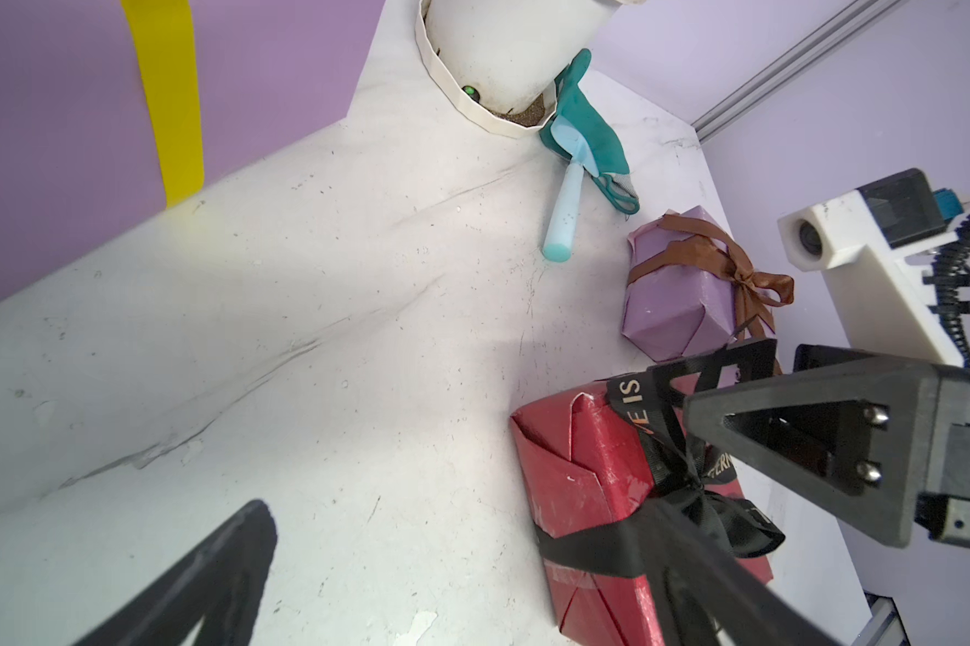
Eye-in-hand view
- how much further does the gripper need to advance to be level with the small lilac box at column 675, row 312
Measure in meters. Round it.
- 0.23 m
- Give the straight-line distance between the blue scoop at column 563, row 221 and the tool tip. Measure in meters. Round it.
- 0.29 m
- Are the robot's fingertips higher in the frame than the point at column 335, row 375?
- no
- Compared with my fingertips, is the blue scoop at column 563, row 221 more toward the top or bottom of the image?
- top
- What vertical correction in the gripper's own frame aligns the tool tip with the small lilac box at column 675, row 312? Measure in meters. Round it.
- 0.06 m down
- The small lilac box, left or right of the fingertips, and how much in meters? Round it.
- 0.19 m right
